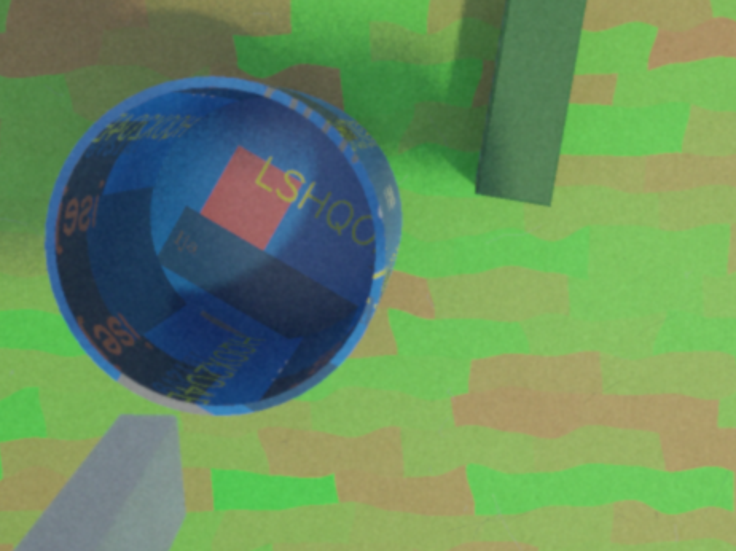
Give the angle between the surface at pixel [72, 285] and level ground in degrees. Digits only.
90
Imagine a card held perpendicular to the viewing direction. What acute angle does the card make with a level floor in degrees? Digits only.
11
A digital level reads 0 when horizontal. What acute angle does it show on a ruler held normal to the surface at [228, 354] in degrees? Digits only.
1
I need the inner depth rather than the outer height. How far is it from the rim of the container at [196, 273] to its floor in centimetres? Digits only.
5.6
